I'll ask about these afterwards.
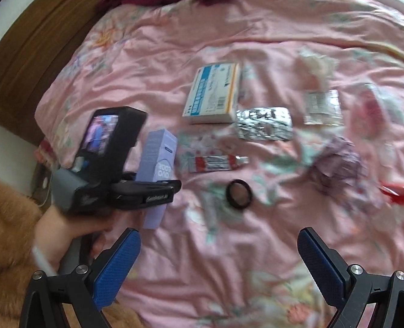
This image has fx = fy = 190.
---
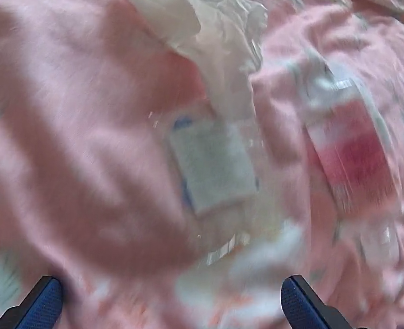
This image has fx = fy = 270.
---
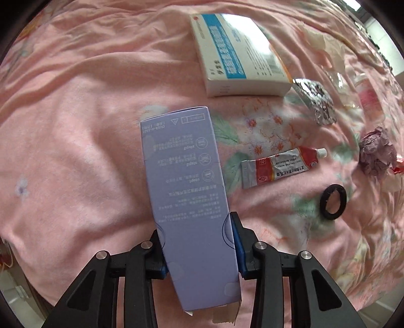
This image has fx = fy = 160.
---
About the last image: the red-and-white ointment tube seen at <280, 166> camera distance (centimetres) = 12.7
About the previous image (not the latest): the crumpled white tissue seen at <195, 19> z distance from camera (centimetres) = 14.0
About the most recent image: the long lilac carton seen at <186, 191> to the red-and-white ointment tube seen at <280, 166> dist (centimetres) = 9.9
